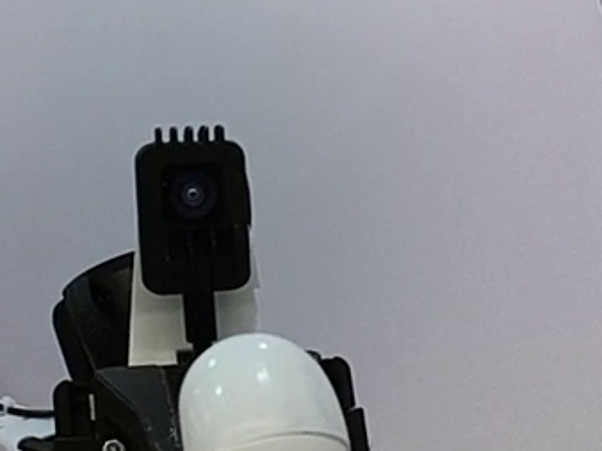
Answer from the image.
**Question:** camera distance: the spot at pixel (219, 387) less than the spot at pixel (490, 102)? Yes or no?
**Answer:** yes

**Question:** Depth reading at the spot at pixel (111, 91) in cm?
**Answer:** 66.8 cm

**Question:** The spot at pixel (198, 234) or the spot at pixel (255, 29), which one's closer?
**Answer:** the spot at pixel (198, 234)

